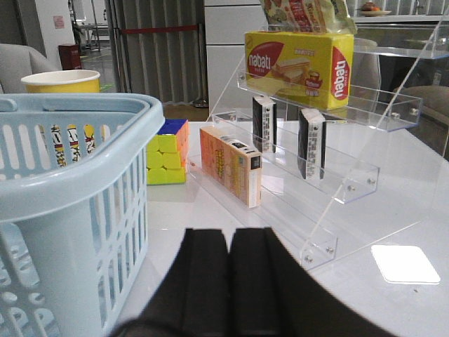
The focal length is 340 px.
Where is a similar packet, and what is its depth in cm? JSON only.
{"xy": [264, 123], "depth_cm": 48.6}
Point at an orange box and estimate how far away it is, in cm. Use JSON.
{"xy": [229, 165], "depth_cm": 51.7}
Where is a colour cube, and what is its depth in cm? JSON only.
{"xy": [166, 152], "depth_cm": 55.6}
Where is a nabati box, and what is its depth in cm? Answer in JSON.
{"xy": [298, 63], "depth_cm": 47.2}
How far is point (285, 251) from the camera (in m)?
0.097
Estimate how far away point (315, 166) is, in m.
0.411
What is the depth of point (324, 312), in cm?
7.3
